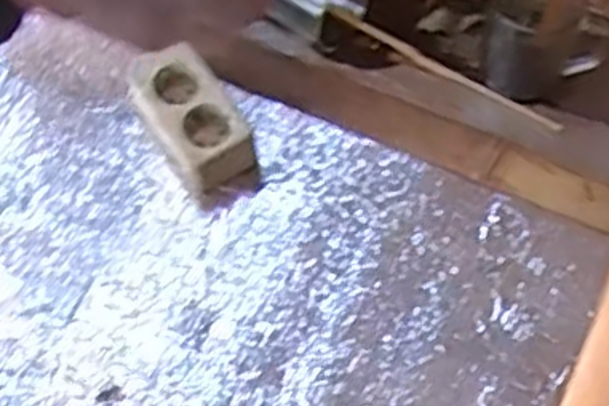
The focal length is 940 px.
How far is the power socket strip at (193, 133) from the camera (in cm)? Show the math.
Edges: (148, 53), (237, 189)
True span: about 12.4 cm
Span in the image = sqrt((237 - 148)^2 + (189 - 53)^2) = 163 px
Depth = focal length * true span / span in the image = 940 * 12.4 / 163 = 71.5 cm
